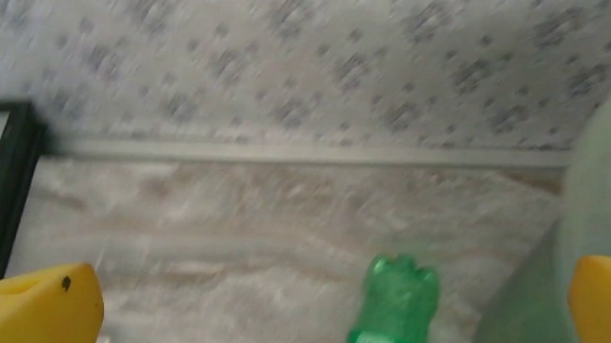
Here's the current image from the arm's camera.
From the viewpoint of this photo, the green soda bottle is 34.3 cm away.
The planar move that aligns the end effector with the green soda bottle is 4.0 cm to the right and 22.8 cm down.
